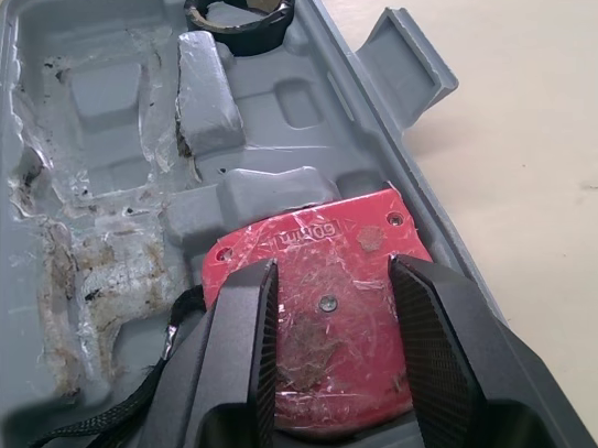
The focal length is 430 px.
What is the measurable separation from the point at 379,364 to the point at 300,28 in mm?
135

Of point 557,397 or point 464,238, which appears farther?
point 464,238

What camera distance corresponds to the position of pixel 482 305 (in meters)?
0.073

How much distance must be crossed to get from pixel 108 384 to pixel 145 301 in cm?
2.3

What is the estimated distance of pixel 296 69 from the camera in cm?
16.8

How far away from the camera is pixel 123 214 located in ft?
0.448

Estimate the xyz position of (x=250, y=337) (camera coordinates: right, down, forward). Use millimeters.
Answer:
(-8, 18, 69)

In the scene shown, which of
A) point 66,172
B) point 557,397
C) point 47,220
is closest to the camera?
point 557,397

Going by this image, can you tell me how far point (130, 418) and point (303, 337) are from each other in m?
0.046

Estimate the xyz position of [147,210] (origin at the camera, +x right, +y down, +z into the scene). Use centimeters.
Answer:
(-4.8, -0.4, 13.7)

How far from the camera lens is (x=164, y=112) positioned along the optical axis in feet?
0.527

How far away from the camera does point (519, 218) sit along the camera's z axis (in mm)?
143

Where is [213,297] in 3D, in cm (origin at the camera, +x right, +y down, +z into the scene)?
(-2.0, 1.7, 10.3)

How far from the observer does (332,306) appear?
0.102 metres

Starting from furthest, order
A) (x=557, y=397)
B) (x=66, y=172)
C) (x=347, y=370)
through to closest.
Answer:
(x=66, y=172), (x=347, y=370), (x=557, y=397)

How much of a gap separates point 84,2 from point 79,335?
0.143 metres

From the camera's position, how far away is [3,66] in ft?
0.507

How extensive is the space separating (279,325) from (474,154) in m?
0.101

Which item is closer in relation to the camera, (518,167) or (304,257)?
(304,257)

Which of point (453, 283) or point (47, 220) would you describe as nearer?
point (453, 283)

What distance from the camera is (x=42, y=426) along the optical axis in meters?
0.096

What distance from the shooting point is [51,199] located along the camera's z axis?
0.449ft

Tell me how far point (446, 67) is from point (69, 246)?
0.120 m
